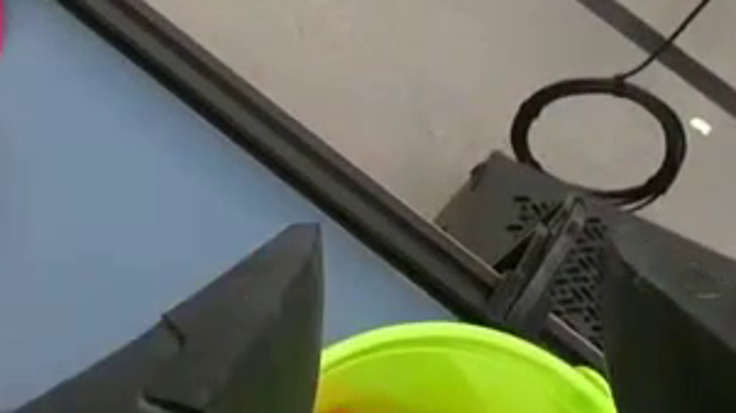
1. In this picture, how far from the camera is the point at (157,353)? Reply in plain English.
Estimated at 7.0 cm.
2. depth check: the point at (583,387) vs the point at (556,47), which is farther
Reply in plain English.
The point at (556,47).
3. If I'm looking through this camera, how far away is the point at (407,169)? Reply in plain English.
136.1 cm from the camera.
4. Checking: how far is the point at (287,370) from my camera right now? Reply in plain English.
The camera is 8.4 cm from the point at (287,370).
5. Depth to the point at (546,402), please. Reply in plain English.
It's 24.9 cm away.
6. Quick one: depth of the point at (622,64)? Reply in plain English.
159.0 cm, roughly.
